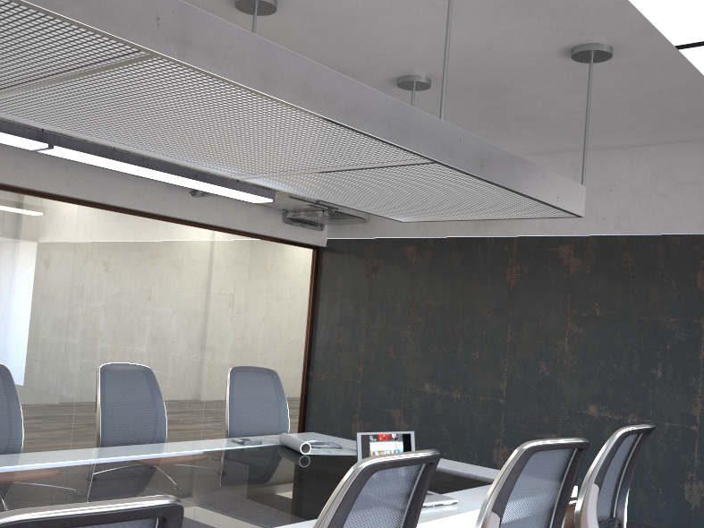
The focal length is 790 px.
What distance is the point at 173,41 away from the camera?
2.50 m

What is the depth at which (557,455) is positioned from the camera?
9.86ft

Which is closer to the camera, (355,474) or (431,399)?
(355,474)

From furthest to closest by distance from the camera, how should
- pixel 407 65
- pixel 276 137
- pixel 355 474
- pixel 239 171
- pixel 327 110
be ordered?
pixel 407 65
pixel 239 171
pixel 276 137
pixel 327 110
pixel 355 474

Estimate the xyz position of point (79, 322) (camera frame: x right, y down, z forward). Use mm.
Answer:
(-2487, 533, 7110)

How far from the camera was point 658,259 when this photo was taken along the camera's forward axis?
7161 millimetres

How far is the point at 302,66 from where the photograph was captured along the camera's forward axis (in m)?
2.98

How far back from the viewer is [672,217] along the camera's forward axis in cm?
714

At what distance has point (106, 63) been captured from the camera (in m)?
2.62

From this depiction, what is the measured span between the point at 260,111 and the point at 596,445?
5.40 metres

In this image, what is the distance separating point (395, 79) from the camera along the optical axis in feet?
19.5

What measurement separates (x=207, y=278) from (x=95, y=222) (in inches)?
57.8

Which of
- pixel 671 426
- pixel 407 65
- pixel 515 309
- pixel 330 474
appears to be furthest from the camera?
pixel 515 309

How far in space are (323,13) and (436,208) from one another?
1.42m

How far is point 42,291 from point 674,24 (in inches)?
229

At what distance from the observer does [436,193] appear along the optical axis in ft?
15.4

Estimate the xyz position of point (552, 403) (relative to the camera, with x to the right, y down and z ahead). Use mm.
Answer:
(1903, 1325, 7612)

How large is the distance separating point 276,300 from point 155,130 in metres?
5.63

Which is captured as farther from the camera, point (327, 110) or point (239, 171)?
point (239, 171)

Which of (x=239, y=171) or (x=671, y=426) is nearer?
(x=239, y=171)

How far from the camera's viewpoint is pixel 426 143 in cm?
363

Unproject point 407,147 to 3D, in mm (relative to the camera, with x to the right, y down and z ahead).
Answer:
(242, -511, 3512)

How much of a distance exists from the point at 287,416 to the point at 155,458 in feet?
5.29
